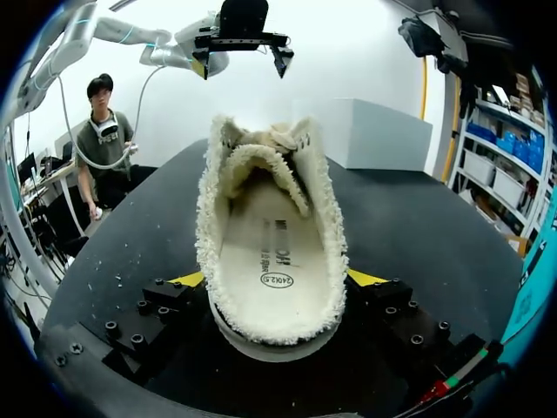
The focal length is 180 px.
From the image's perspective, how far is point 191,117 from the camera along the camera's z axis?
3.865 ft

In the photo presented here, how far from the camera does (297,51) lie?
1.014m

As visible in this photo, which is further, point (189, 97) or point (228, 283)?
point (189, 97)

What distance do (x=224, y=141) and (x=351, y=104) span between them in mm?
280

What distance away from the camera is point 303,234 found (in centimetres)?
12.5

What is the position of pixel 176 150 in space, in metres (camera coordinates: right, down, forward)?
(-0.854, -0.469, 1.296)

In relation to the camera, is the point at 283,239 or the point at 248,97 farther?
the point at 248,97

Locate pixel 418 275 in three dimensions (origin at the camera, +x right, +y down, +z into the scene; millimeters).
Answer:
(122, 60, 120)

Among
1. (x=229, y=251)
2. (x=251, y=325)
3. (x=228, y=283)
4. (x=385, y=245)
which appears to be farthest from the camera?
(x=385, y=245)

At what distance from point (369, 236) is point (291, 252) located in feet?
0.333

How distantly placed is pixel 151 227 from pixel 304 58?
1480mm

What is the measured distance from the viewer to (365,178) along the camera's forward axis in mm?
306

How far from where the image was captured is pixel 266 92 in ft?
3.811

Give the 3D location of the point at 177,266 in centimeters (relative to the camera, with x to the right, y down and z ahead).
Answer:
(-8.2, 4.8, 12.6)

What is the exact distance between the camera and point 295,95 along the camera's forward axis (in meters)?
1.197

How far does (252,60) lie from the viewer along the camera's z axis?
1.011 m

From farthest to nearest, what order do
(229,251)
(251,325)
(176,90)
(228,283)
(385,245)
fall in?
1. (176,90)
2. (385,245)
3. (229,251)
4. (228,283)
5. (251,325)

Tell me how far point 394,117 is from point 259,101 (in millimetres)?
1132

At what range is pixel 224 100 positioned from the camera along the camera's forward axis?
45.18 inches

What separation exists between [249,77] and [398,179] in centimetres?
125.5

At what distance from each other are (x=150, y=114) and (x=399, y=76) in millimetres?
2196

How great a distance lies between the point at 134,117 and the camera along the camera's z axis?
1.029m

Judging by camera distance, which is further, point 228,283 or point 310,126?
point 310,126
